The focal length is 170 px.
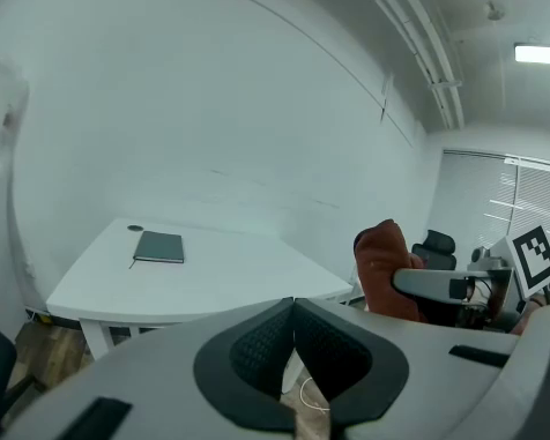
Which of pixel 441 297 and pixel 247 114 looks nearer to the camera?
pixel 441 297

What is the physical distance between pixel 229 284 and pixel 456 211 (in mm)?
3361

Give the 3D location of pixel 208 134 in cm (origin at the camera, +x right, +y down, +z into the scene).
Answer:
(-36.4, -45.6, 86.8)

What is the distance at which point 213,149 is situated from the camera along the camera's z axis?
2.951 ft

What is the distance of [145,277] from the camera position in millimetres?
427

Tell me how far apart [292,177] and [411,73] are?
2.954m

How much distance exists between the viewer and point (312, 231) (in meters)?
1.387

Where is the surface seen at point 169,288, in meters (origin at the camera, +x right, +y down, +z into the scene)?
(-0.290, 0.184, 0.429)

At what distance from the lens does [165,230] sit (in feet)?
2.574

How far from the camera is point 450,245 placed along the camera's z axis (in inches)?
49.93

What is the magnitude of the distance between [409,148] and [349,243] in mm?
1798

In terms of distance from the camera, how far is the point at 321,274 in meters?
0.794

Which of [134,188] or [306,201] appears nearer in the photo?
[134,188]

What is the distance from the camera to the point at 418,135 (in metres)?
2.114

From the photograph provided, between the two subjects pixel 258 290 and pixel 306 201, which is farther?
pixel 306 201

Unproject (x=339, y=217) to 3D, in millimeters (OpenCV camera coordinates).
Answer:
(582, -21, 1519)

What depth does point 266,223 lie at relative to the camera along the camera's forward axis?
3.809 ft

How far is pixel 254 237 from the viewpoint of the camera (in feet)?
3.527

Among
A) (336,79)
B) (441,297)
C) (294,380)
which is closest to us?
(441,297)

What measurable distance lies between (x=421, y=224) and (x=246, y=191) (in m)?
2.925

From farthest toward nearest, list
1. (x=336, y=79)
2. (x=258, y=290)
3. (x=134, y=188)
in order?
(x=336, y=79) > (x=134, y=188) > (x=258, y=290)

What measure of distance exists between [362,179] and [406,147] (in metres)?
1.213

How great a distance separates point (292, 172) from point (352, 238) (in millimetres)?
1010
